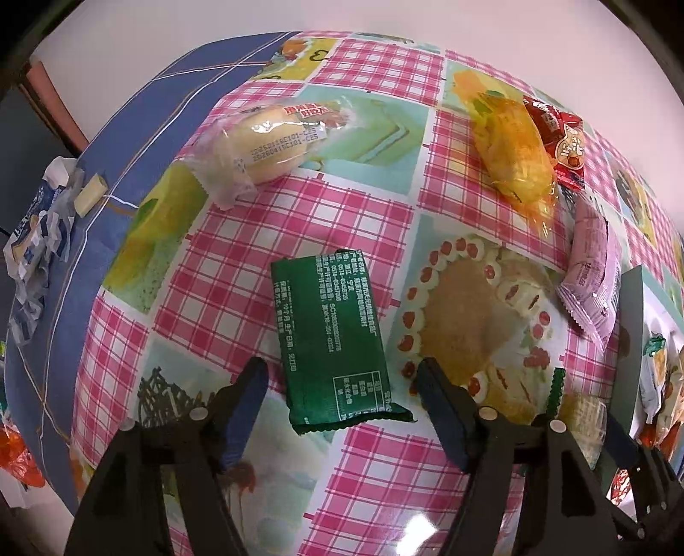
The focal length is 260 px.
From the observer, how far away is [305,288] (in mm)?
107

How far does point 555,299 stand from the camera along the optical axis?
0.426ft

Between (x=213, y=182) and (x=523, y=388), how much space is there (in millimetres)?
198

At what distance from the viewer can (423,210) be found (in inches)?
5.77

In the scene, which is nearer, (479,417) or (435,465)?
(479,417)

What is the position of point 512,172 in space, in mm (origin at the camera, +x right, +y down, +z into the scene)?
(101, -71, 118)

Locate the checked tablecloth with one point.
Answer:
(264, 265)

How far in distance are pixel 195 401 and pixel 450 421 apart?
0.401 feet

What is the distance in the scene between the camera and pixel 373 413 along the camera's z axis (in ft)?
0.316

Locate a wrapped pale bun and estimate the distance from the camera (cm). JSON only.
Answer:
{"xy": [264, 141], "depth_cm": 11.3}

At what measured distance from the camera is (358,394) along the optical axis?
3.82 inches

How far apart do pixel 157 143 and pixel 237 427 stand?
0.255 meters

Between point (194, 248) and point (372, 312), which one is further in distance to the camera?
point (194, 248)

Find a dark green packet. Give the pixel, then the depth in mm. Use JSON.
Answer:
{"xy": [333, 334], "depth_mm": 103}

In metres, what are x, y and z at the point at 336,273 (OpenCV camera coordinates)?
(-0.002, -0.008, 0.108)

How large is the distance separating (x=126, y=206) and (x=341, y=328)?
0.203 m

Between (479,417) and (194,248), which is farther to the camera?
(194,248)

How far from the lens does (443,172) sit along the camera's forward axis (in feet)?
0.512

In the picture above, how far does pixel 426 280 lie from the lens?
0.441 feet

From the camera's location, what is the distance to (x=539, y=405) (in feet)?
0.368
